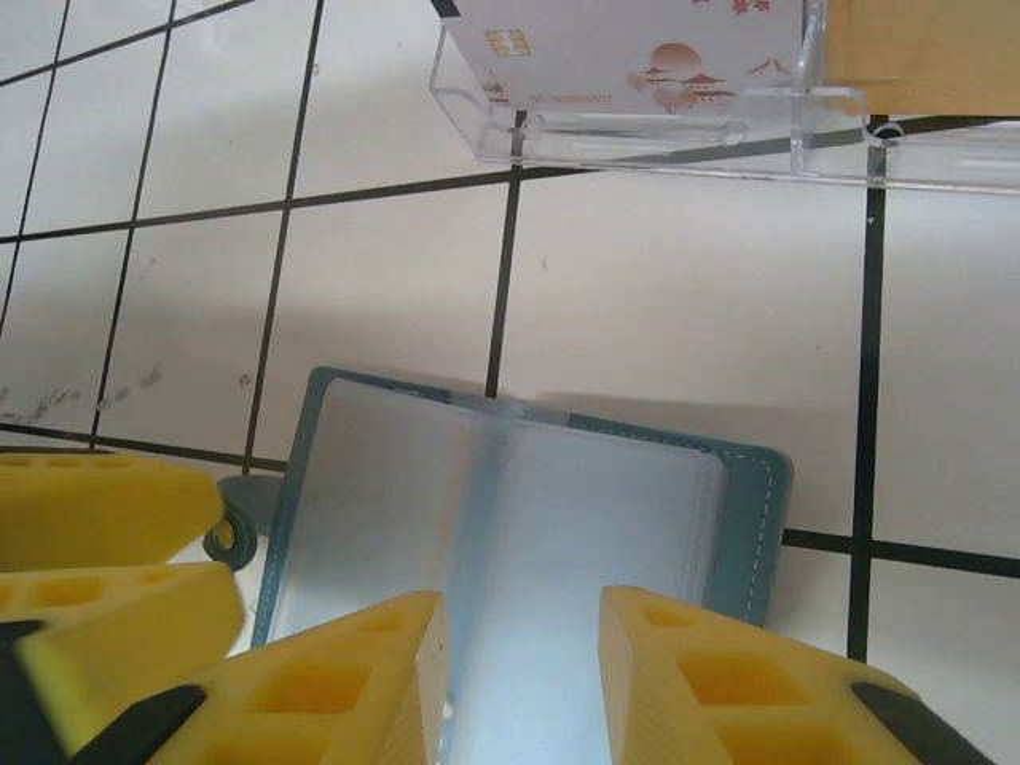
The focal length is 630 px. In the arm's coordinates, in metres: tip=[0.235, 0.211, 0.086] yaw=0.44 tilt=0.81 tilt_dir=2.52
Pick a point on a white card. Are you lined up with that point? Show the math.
White card: at (622, 48)
Spot straight below the gripper: (640, 586)
Gap right in the picture ≈ 0.008 m, after correcting for the viewing angle (in raw pixels, the point is left of the landing spot)
Gap up in the picture ≈ 0.131 m
Picture right, in the arm's axes = (cos(yaw), sin(yaw)) = (cos(0.44), sin(0.44)) = (0.905, 0.426)
Picture up, in the arm's axes = (-sin(yaw), cos(yaw)) = (-0.426, 0.905)
Move = gap right × picture right + gap up × picture up = 0.008 × (0.905, 0.426) + 0.131 × (-0.426, 0.905) = (-0.049, 0.122) m
Target = tip + move = (0.235, 0.211) + (-0.049, 0.122) = (0.186, 0.333) m
Length of the move = √((-0.049)² + 0.122²) = 0.131 m
Lined up (within 0.02 m)? 0.131 ≥ 0.02, so no
